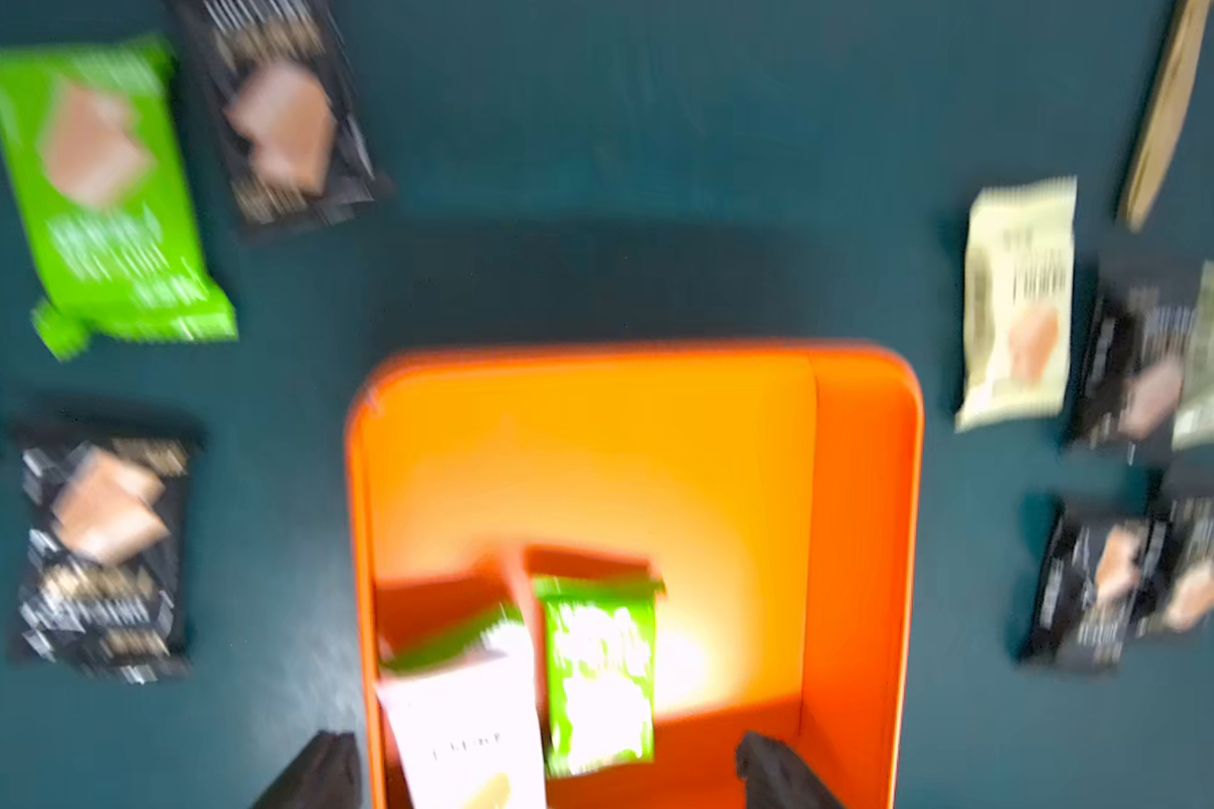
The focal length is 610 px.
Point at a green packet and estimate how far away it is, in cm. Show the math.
Location: (82, 101)
Edge pixels: (21, 215), (184, 176)
Apparent size = √((184 - 21)² + (215 - 176)²) = 168 px
Physical size ≈ 4.7 cm
Distance from the camera = focal length · physical size / apparent size = 610 · 4.7 / 168 = 17.1 cm
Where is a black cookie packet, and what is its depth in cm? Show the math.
Location: (106, 480)
Edge pixels: (95, 674), (107, 427)
Apparent size = √((107 - 95)² + (674 - 427)²) = 247 px
Physical size ≈ 7.5 cm
Distance from the camera = focal length · physical size / apparent size = 610 · 7.5 / 247 = 18.5 cm
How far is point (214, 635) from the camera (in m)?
0.22
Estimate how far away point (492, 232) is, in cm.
21.8
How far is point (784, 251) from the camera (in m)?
0.24
